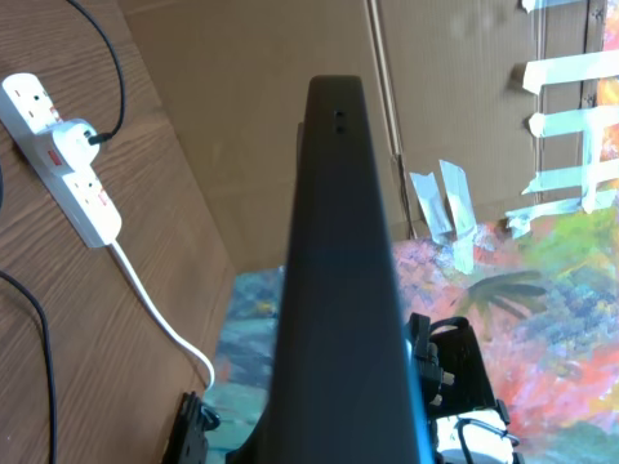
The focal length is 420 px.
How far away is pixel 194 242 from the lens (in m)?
0.855

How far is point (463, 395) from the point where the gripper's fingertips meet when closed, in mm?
215

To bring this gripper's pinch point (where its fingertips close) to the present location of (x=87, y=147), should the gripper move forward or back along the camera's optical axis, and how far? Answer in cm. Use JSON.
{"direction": "forward", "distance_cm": 39.2}

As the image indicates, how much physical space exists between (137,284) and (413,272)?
2.264 feet

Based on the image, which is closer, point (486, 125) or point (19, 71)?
point (19, 71)

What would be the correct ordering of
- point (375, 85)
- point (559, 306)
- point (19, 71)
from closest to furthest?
point (19, 71) < point (375, 85) < point (559, 306)

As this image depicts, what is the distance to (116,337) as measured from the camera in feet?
1.820

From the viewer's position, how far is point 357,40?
2.574ft

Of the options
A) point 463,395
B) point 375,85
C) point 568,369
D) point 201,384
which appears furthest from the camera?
point 568,369

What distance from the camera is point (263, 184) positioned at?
37.20 inches

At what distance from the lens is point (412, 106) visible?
0.847 m

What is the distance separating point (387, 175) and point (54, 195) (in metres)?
0.638

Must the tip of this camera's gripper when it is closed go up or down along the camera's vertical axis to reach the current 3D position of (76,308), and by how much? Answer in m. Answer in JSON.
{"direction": "down", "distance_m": 0.054}

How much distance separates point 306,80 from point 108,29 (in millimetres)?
346

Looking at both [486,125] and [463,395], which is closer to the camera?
[463,395]

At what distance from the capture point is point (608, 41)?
772 mm

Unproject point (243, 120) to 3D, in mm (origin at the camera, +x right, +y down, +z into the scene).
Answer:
(-134, -229, 872)

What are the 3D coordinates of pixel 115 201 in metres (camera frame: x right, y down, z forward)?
(-0.277, -0.043, 0.621)

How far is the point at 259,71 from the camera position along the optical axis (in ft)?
2.693

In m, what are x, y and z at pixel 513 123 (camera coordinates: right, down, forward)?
(0.435, -0.232, 0.858)

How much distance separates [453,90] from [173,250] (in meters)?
0.623

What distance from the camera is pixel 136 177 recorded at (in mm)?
693

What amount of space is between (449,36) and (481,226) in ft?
1.469

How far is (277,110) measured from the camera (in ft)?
2.816

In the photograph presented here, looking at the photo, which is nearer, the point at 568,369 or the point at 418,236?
the point at 418,236

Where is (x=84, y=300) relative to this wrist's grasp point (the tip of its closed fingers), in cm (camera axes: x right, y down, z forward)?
(-27.1, 4.8, 41.8)

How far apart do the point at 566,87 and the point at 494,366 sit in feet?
2.737
